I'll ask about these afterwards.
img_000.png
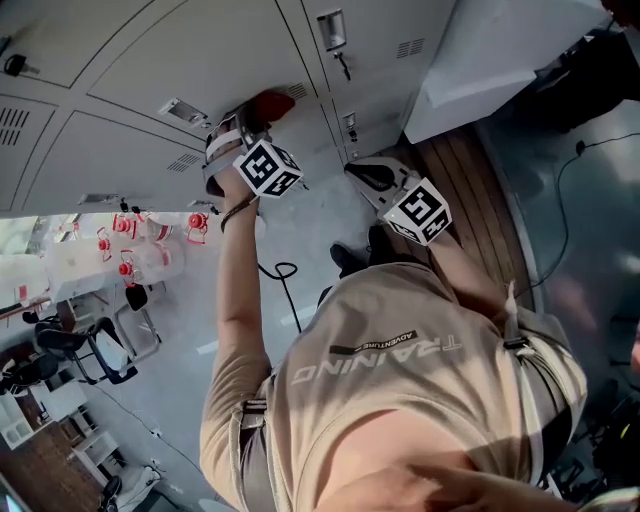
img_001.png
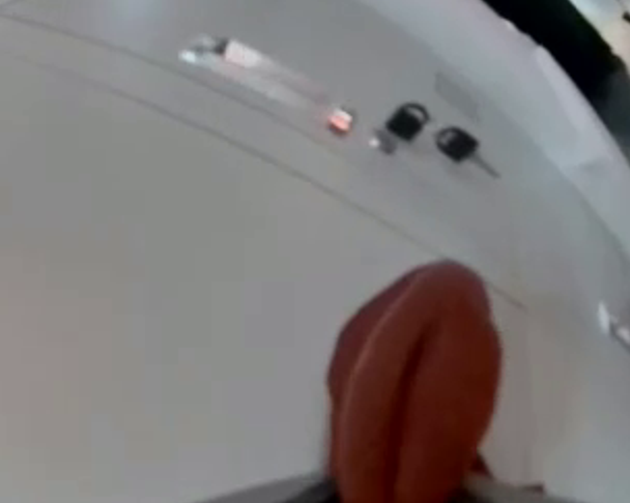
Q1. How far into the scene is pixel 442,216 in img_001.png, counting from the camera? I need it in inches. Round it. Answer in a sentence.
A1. As far as I can tell, pixel 442,216 in img_001.png is 8 inches from the camera.

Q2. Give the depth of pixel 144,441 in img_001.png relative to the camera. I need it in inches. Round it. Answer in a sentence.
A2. In camera coordinates, pixel 144,441 in img_001.png has a depth of 3 inches.

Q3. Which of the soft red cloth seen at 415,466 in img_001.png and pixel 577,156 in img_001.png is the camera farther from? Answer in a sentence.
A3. Seen from the camera, of the soft red cloth seen at 415,466 in img_001.png and pixel 577,156 in img_001.png the further one is pixel 577,156 in img_001.png.

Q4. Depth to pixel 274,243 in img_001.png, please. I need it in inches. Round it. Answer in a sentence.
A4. Seen from the camera, pixel 274,243 in img_001.png lies at a depth of 5 inches.

